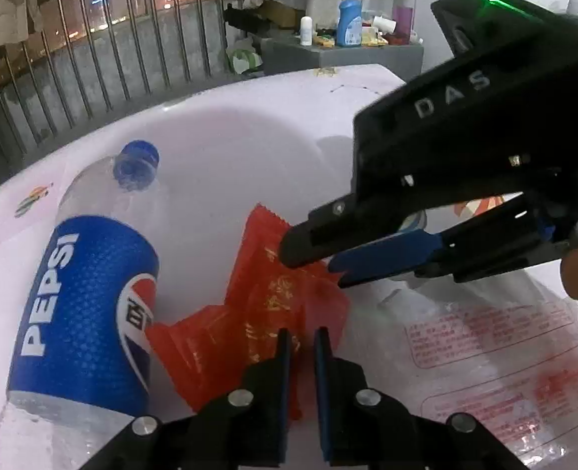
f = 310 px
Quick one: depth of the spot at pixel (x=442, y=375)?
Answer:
5.0 inches
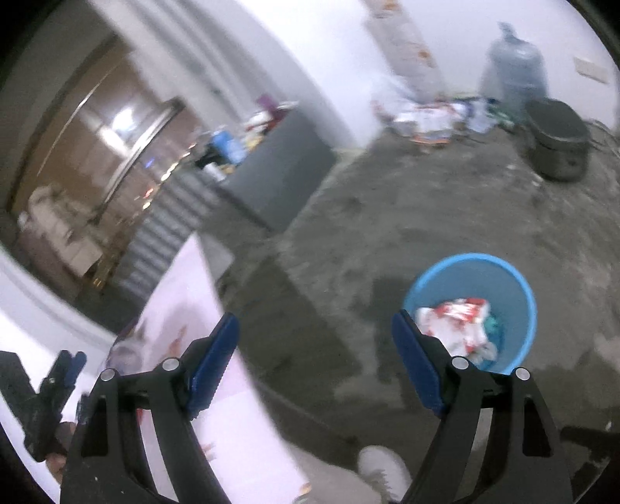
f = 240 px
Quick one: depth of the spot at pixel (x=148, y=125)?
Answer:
70.6 inches
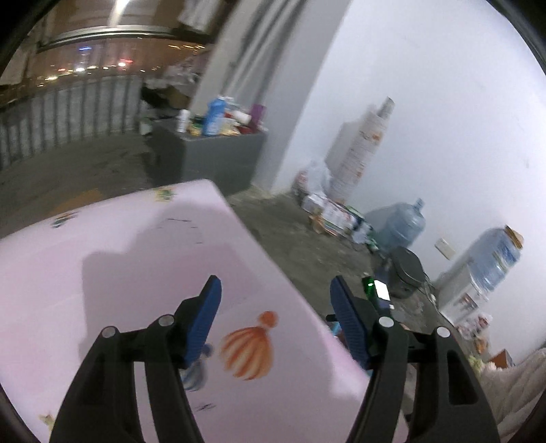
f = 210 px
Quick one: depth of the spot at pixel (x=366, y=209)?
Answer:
63.5 inches
